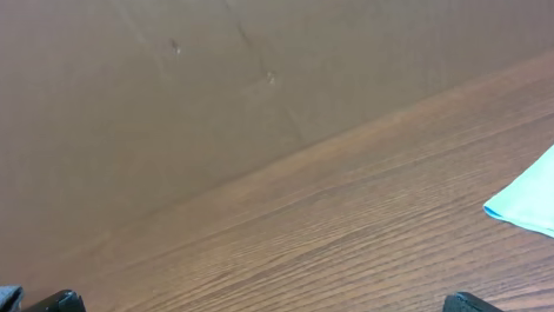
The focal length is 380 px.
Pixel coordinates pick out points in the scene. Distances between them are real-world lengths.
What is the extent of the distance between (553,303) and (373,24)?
0.406 metres

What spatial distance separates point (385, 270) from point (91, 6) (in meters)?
0.531

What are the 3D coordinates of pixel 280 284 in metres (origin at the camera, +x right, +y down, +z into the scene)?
(0.003, 0.131, 0.385)

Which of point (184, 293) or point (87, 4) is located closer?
point (184, 293)

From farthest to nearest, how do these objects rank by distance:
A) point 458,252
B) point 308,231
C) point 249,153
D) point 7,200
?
point 7,200
point 249,153
point 308,231
point 458,252

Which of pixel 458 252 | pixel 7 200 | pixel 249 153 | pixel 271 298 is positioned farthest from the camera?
pixel 7 200

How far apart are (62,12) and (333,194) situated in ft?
1.554

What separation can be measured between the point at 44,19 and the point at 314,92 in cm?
42.2

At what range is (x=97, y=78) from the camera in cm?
60.5

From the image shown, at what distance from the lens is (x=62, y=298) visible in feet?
0.272

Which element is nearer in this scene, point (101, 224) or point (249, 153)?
point (249, 153)

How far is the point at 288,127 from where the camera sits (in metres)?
0.626

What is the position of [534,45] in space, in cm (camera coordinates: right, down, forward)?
(35.3, -15.1, 54.0)

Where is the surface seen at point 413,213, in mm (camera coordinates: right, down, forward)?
(136, 58, 384)

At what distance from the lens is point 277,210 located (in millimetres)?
515

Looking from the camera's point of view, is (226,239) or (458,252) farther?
(226,239)

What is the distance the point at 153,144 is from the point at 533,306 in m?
0.570

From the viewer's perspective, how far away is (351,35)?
551 millimetres

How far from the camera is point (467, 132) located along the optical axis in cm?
45.8

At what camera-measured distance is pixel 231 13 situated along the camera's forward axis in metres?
0.547

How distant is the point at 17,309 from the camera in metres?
0.585

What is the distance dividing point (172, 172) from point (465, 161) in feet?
1.556

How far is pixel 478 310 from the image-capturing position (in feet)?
0.264
